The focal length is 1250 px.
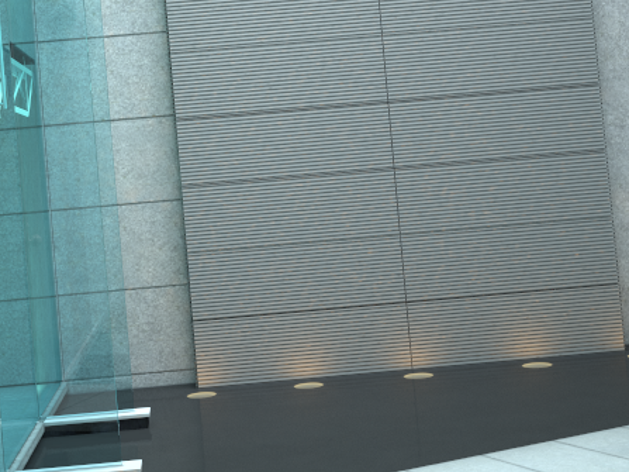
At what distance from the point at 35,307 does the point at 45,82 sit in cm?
73

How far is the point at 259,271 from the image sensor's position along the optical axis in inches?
228

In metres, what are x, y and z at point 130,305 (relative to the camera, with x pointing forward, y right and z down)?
(5.92, -0.88, 0.33)

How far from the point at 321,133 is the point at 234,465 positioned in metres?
2.03

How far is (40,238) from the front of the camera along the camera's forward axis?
4004 millimetres

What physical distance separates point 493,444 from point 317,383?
1.53m

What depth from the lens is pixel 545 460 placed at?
3773mm

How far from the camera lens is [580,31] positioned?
591 centimetres

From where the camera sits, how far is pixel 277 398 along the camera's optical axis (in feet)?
17.8

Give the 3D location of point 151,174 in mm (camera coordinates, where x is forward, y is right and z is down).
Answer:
(5907, -778, -294)

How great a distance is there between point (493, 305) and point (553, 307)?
28cm

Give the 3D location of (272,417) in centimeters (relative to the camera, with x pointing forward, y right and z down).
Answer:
(499, -17, 71)

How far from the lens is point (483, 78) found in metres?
5.86

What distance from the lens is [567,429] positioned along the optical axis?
4436 millimetres

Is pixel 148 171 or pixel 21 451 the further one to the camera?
pixel 148 171

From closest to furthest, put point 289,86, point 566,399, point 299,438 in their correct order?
1. point 299,438
2. point 566,399
3. point 289,86

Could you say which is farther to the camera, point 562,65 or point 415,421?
point 562,65

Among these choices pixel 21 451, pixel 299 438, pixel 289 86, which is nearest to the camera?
pixel 21 451

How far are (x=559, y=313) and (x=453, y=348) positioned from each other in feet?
1.70

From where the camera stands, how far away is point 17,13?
3.96 m

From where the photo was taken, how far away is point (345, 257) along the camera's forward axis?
583cm

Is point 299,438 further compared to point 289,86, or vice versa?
point 289,86

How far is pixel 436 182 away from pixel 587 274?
818 mm
